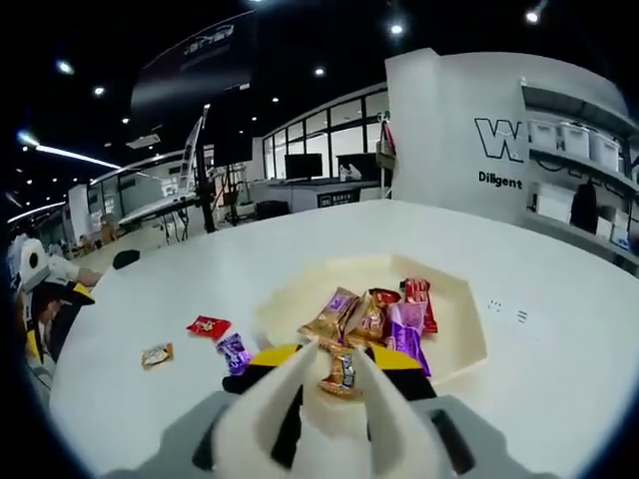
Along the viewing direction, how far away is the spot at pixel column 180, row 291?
Approx. 0.26 m.
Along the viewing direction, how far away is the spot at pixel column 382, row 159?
Approx. 2.20 m.
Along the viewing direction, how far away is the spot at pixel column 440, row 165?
Approx. 1.92 m.
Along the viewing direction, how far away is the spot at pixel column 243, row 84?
Approx. 0.41 m.
